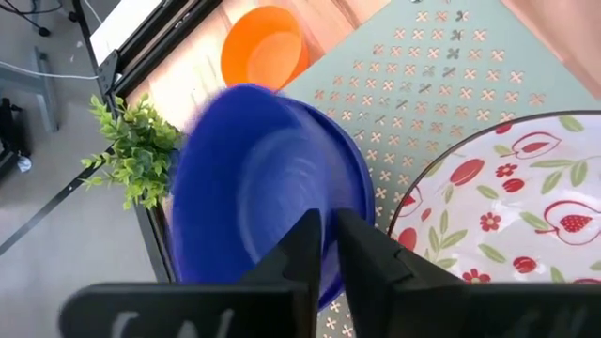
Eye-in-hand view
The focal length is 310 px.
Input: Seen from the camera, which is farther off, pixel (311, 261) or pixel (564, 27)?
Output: I'd go with pixel (564, 27).
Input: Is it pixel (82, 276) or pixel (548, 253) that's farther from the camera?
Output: Probably pixel (82, 276).
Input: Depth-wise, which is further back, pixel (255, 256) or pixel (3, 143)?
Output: My answer is pixel (3, 143).
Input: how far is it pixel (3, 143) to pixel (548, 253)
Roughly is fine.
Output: My estimate is 136 inches.
